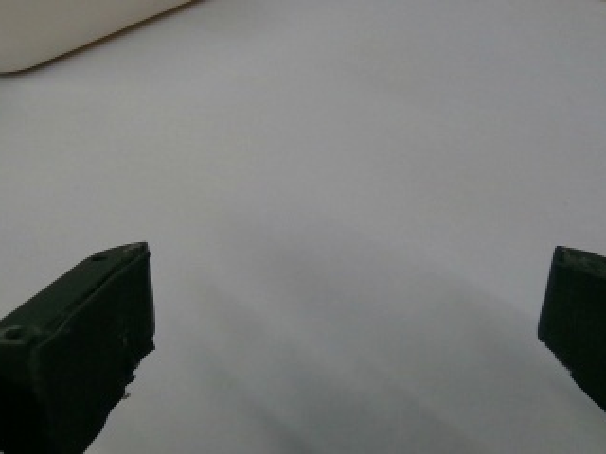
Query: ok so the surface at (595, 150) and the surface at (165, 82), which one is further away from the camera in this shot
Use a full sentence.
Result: Comparing how far the surface at (595, 150) and the surface at (165, 82) are from the camera, the farther is the surface at (165, 82).
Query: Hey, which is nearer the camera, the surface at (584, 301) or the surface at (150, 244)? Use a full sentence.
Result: In the depth comparison of the surface at (584, 301) and the surface at (150, 244), the closer one is the surface at (584, 301).
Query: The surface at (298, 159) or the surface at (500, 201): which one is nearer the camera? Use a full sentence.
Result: Out of the surface at (298, 159) and the surface at (500, 201), closest to the camera is the surface at (500, 201).
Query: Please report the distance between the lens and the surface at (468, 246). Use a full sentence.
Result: Measured from the camera, the surface at (468, 246) is 16.1 cm away.
